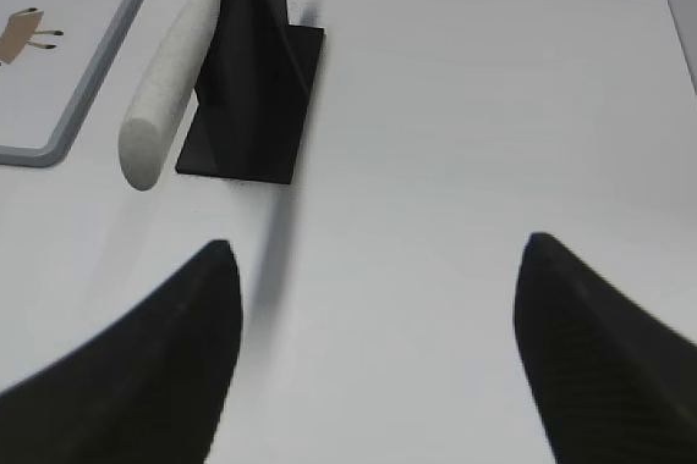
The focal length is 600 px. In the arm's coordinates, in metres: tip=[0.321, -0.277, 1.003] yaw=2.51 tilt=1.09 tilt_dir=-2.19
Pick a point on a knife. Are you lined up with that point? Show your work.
Knife: pixel (176, 73)
Going straight down, the gripper lands: below the image
Offset right in the image: about -0.095 m
Offset up in the image: about 0.151 m
Image right, in the arm's axes = (cos(yaw), sin(yaw)) = (cos(2.51), sin(2.51)) = (-0.807, 0.590)
Image up, in the arm's axes = (-sin(yaw), cos(yaw)) = (-0.590, -0.807)
Move = offset right * image right + offset up * image up = -0.095 * (-0.807, 0.590) + 0.151 * (-0.590, -0.807) = (-0.012, -0.178) m
Goal = tip + move = (0.321, -0.277) + (-0.012, -0.178) = (0.309, -0.455) m
Distance to move = sqrt((-0.012)^2 + (-0.178)^2) = 0.178 m
Lined up (within 0.02 m)? 0.178 >= 0.02, so no
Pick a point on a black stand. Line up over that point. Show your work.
Black stand: pixel (258, 49)
Going straight down, the gripper lands: below the image
Offset right in the image: about -0.082 m
Offset up in the image: about 0.255 m
Image right, in the arm's axes = (cos(yaw), sin(yaw)) = (cos(2.51), sin(2.51)) = (-0.807, 0.590)
Image up, in the arm's axes = (-sin(yaw), cos(yaw)) = (-0.590, -0.807)
Move = offset right * image right + offset up * image up = -0.082 * (-0.807, 0.590) + 0.255 * (-0.590, -0.807) = (-0.084, -0.254) m
Goal = tip + move = (0.321, -0.277) + (-0.084, -0.254) = (0.237, -0.531) m
Distance to move = sqrt((-0.084)^2 + (-0.254)^2) = 0.268 m
Lined up already (within 0.02 m)? 0.268 >= 0.02, so no
